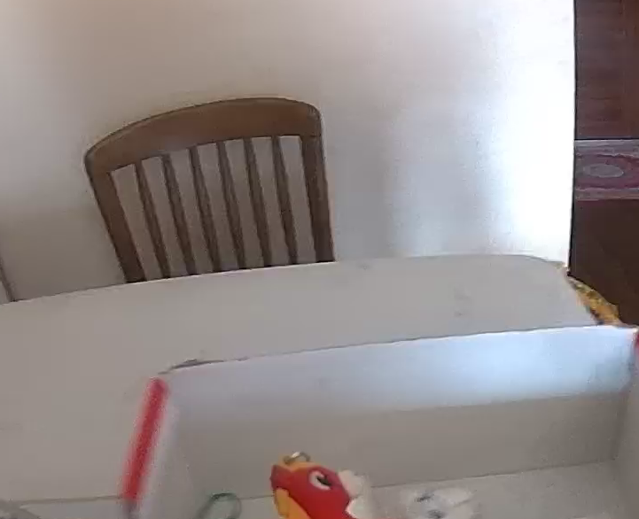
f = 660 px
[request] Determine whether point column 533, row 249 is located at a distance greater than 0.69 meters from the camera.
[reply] yes
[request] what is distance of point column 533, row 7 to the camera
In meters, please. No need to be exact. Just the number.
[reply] 1.2
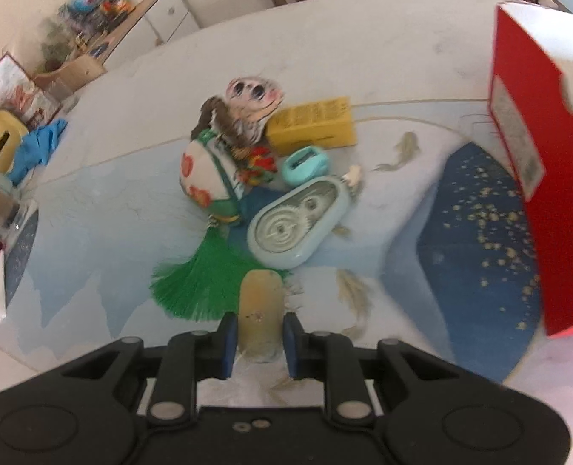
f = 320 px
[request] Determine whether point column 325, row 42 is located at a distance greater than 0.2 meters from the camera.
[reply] yes
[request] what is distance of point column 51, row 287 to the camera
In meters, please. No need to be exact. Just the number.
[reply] 0.3
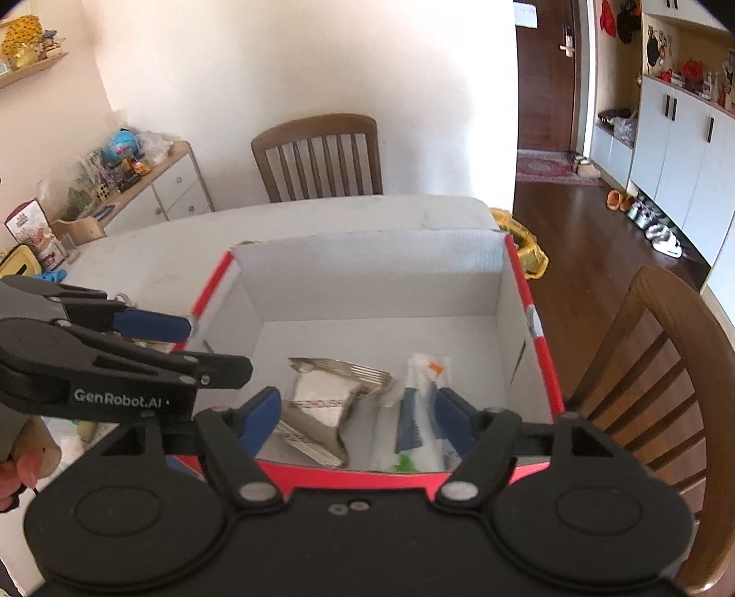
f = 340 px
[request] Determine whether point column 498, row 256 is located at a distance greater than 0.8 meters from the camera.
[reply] no
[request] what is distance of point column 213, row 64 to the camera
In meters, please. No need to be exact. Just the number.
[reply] 0.9
